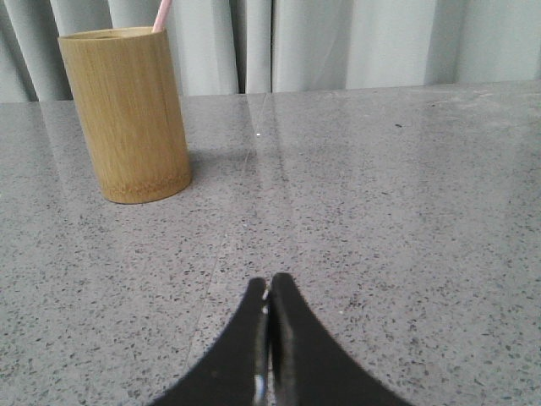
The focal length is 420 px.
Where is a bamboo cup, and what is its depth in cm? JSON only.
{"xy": [129, 115], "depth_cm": 30.7}
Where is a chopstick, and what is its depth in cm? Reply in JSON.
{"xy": [161, 13], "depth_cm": 31.3}
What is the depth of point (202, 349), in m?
0.202
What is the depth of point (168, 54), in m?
0.320
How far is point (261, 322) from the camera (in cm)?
8.7
